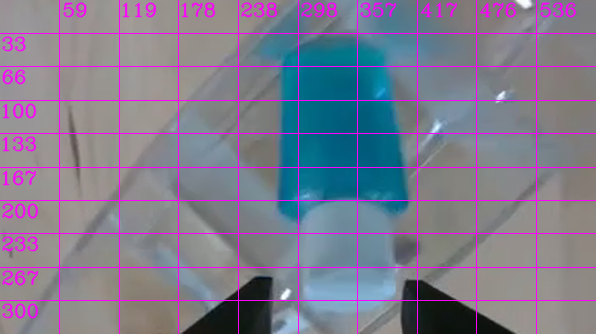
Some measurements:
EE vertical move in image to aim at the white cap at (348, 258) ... Up.
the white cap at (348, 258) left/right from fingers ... Right by 0.2 centimeters.
